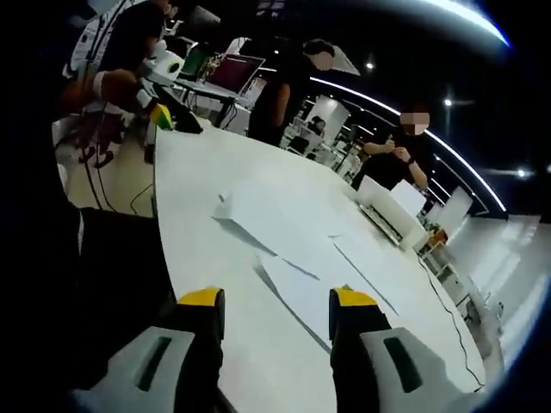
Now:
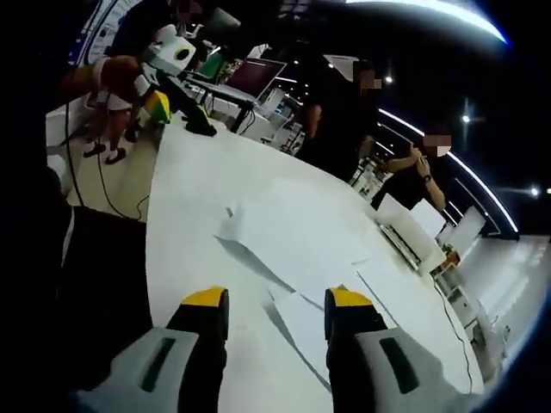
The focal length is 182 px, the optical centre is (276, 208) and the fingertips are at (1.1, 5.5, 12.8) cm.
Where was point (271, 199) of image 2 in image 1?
[258, 185]
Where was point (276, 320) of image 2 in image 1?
[264, 277]
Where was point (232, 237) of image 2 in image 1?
[224, 216]
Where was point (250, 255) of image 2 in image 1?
[239, 229]
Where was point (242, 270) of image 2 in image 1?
[233, 241]
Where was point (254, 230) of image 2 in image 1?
[244, 210]
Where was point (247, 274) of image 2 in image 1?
[238, 244]
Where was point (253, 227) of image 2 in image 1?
[243, 208]
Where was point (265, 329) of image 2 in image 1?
[255, 284]
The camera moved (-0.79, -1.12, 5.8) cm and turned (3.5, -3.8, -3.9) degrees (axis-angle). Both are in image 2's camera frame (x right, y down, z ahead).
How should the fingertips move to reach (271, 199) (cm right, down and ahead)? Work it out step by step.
Same point in image 1: (258, 185)
Lens distortion: small
Without the rotation = (258, 185) rotated by (-3.5, 3.8, 3.9) degrees = (271, 196)
Parallax in y = 196 − 199 = -3 px, too small to triangulate
Depth ≈ 36.8 cm
Right of the camera ≈ -0.9 cm
Down from the camera ≈ -2.0 cm
Offset = (right, down, depth) − fingertips = (-0.9, -2.0, 36.8) − (1.1, 5.5, 12.8) = (-2.0, -7.5, 24.0) cm
Between the fingers? no
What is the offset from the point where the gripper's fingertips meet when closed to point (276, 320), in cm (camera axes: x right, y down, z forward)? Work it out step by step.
Same point in image 1: (264, 277)
Lens distortion: too large to triangulate
Depth ≈ 15.8 cm
Right of the camera ≈ 0.1 cm
Down from the camera ≈ 11.3 cm
Offset = (right, down, depth) − fingertips = (0.1, 11.3, 15.8) − (1.1, 5.5, 12.8) = (-1.0, 5.8, 3.0) cm
Between the fingers? no
